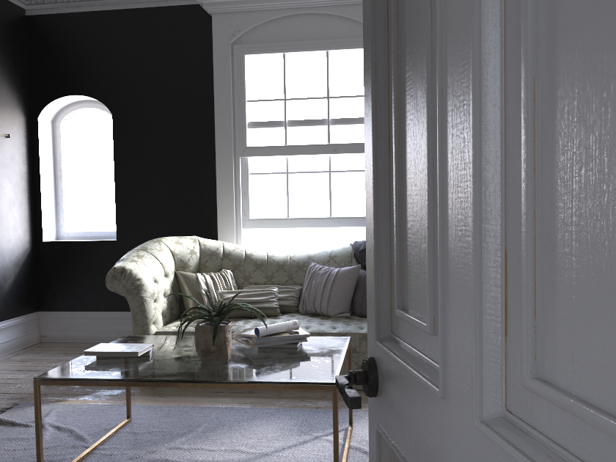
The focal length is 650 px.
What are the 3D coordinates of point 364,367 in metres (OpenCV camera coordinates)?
(0.11, 0.27, 1.28)

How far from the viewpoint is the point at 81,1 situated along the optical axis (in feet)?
22.2

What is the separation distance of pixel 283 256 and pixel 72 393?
218cm

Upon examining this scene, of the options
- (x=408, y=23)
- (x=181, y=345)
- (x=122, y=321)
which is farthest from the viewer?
(x=122, y=321)

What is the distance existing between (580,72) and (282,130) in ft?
19.6

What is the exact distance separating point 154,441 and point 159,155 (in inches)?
143

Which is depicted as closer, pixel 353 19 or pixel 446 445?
pixel 446 445

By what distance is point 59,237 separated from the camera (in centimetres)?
721

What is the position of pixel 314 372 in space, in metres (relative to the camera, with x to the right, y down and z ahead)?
(0.03, 0.67, 3.07)

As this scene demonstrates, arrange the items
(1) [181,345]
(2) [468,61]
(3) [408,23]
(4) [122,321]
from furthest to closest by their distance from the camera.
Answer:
1. (4) [122,321]
2. (1) [181,345]
3. (3) [408,23]
4. (2) [468,61]

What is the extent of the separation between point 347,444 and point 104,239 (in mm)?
4468

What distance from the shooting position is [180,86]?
263 inches

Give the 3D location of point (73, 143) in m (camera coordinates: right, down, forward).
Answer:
(-2.60, -0.97, 7.20)

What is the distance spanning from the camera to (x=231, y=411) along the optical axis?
4.31 metres

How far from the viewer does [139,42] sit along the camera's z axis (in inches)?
265

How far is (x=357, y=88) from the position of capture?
251 inches

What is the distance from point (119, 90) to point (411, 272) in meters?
6.24

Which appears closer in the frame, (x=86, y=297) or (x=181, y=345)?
(x=181, y=345)

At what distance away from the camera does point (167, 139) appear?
672 centimetres

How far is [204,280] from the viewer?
5.64 metres

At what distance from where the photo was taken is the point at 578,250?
1.93ft

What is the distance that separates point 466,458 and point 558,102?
0.45 metres

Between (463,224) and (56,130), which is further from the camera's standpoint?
(56,130)
